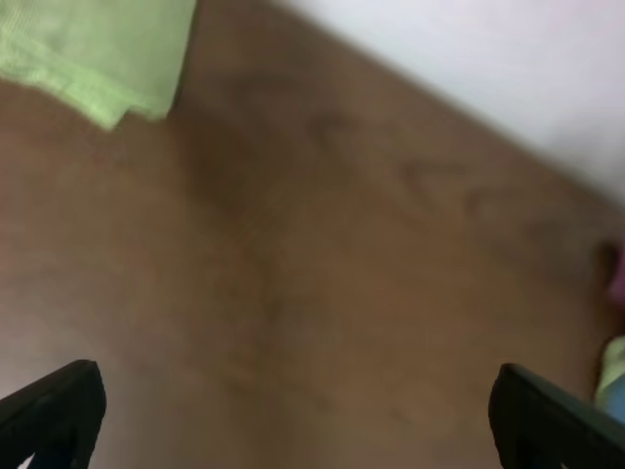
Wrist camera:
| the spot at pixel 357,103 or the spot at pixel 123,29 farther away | The spot at pixel 357,103 |
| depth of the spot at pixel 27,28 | 27 centimetres |
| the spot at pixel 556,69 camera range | 44 centimetres |
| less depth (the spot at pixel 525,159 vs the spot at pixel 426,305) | The spot at pixel 426,305 |
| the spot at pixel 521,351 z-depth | 51 centimetres |
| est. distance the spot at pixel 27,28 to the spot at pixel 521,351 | 57 centimetres |
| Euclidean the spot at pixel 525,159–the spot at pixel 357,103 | 25 centimetres |
